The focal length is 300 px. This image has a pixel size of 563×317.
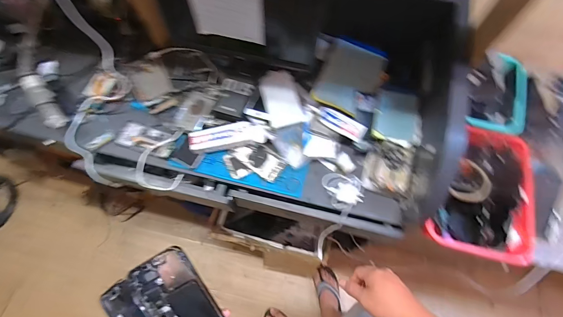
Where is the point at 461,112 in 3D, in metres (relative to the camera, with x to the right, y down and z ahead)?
(0.352, -0.091, 0.579)

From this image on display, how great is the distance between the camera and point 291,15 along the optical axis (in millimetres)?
825

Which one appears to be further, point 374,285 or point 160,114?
point 160,114

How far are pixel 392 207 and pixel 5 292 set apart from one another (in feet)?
5.547

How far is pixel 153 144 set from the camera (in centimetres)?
76.8

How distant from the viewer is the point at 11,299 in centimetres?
132.6

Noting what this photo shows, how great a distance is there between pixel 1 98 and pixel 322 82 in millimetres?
889

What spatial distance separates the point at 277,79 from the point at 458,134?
45.1 centimetres

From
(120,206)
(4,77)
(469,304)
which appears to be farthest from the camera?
(120,206)

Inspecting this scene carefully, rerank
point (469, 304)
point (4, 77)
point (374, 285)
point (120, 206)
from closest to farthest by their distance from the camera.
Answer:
point (374, 285)
point (4, 77)
point (469, 304)
point (120, 206)

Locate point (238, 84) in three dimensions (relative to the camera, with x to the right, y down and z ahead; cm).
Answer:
(-11.2, -19.2, 77.3)

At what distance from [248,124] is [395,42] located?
0.447 m

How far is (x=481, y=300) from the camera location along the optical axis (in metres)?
1.275

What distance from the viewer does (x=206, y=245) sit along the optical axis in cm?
141.2

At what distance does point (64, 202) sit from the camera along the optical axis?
1.363m

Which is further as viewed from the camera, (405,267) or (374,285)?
(405,267)

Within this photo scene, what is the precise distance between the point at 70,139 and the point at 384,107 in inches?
32.31

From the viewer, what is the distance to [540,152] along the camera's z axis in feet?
2.494

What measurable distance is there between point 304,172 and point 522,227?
19.08 inches

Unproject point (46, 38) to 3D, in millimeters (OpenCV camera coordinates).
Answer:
(-690, -353, 869)

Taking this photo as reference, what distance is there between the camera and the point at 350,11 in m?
0.804

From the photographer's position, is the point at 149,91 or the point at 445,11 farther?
the point at 149,91

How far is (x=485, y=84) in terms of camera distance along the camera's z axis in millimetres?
734
